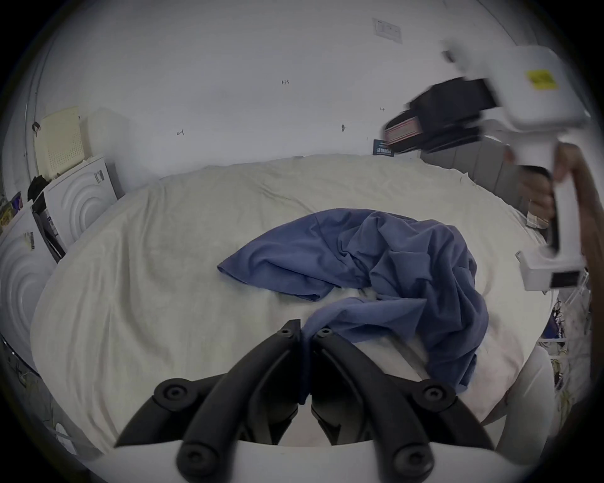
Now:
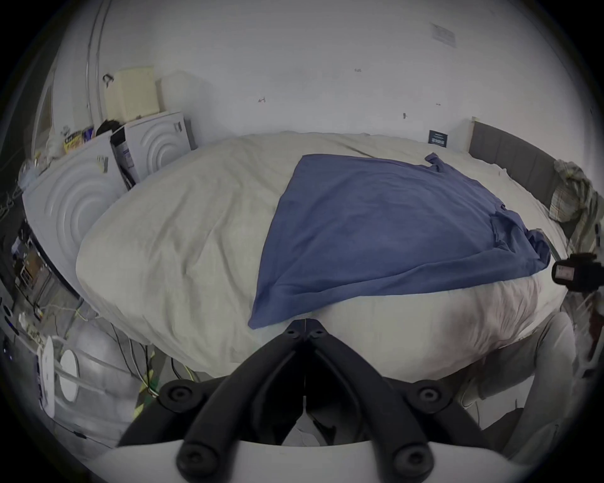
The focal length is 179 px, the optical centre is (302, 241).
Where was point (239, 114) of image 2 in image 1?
[159, 152]
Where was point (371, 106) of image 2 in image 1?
[302, 122]
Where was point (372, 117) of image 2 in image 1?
[304, 135]
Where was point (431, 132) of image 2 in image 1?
[376, 142]
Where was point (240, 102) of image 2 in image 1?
[159, 138]
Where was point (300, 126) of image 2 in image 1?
[223, 157]
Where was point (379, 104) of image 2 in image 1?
[312, 119]
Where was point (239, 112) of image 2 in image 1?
[159, 149]
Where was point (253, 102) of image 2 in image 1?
[171, 136]
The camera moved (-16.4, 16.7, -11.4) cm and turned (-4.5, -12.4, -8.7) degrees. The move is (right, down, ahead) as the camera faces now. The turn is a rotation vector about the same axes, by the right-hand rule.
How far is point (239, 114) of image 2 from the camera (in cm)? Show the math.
Same point in image 1: (159, 152)
Lens distortion: too large to triangulate
Depth by eye ≈ 102.5 cm
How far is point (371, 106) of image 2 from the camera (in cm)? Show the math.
Same point in image 1: (302, 122)
Lens distortion: too large to triangulate
Depth by eye ≈ 90.9 cm
